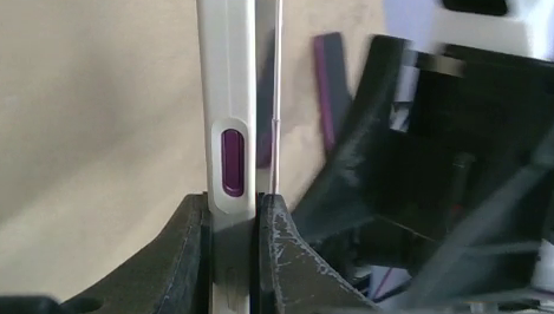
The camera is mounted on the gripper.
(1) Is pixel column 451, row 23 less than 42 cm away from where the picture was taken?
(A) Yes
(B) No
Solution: (A)
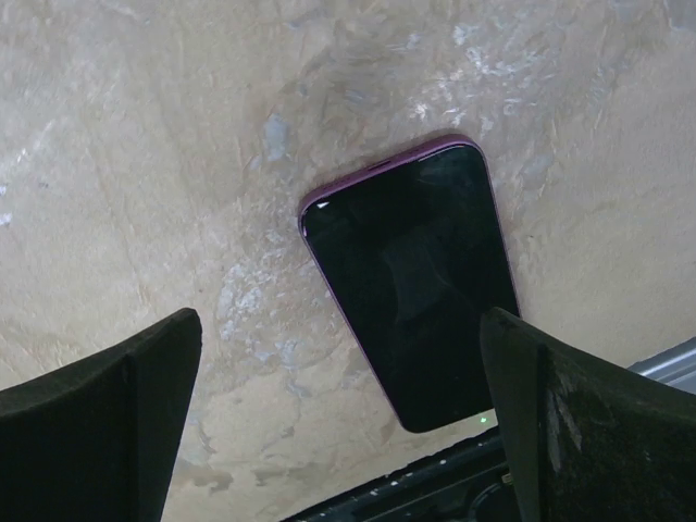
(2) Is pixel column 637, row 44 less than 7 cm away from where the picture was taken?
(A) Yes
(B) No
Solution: (B)
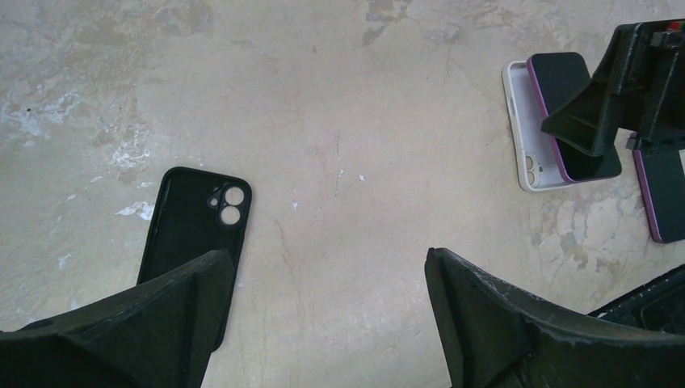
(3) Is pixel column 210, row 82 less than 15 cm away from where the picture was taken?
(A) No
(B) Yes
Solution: (A)
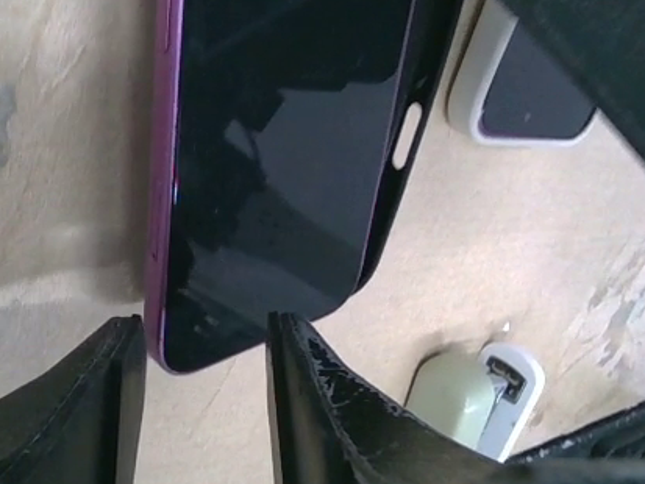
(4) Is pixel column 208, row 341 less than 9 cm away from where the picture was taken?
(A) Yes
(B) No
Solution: (B)
